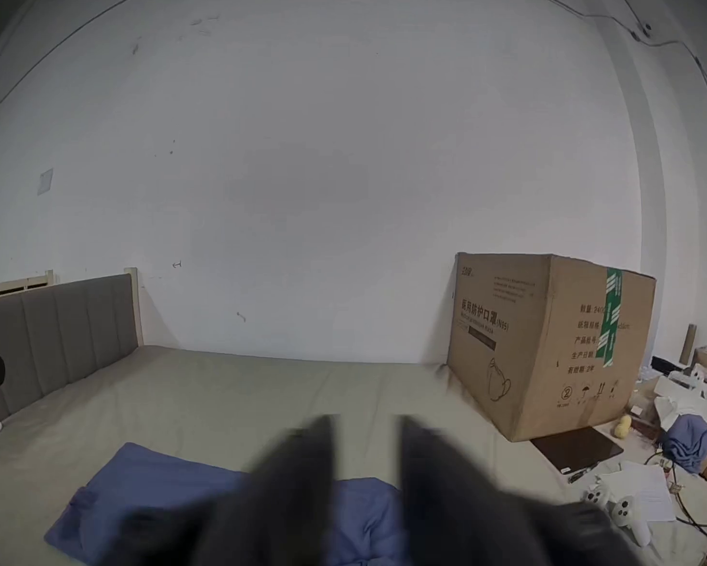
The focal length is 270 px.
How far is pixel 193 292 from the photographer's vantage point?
1.12 m

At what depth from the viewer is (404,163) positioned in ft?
3.52

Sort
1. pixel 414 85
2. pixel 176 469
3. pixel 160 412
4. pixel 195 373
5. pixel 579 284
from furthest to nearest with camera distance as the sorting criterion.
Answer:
pixel 414 85 → pixel 195 373 → pixel 160 412 → pixel 579 284 → pixel 176 469

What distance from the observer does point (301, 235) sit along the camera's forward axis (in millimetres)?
1102

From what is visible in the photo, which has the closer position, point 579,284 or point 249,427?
point 579,284

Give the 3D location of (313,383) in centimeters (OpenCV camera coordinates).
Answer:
(-14.0, 34.7, 90.1)

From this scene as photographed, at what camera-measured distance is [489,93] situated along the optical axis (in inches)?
40.38

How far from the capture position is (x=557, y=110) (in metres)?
1.02

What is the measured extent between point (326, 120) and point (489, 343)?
1.08 meters

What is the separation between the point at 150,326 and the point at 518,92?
2200 mm

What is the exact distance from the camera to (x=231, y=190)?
42.37 inches

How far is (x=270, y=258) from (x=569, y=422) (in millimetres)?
1219

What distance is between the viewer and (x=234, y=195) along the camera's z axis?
3.542 ft

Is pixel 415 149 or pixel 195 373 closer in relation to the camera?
pixel 195 373

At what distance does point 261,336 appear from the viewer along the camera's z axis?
1138mm

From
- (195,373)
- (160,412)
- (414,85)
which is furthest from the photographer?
(414,85)

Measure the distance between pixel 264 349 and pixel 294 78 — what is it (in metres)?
1.24

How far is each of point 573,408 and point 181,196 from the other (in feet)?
5.52

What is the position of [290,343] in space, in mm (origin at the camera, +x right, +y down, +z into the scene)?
(-275, 260, 1142)

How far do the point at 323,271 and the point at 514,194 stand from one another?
3.065ft

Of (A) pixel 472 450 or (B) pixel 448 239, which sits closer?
(A) pixel 472 450

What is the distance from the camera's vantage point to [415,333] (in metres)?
1.15

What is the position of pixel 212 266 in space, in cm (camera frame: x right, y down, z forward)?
(-61.9, -7.9, 110.8)
